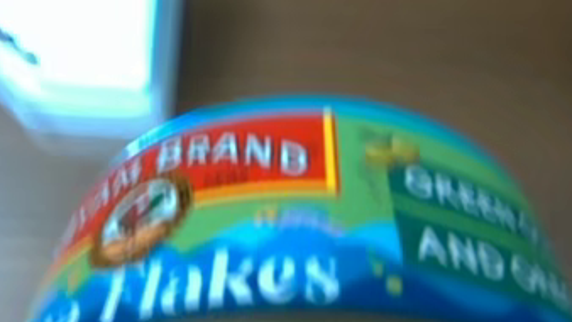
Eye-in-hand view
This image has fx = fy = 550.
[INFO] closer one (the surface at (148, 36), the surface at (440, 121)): the surface at (148, 36)
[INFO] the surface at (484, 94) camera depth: 36 centimeters
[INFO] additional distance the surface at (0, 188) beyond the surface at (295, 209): 27 centimeters
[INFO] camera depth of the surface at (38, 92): 31 centimeters
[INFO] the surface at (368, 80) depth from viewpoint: 36 centimeters
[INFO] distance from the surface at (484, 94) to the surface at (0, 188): 31 centimeters
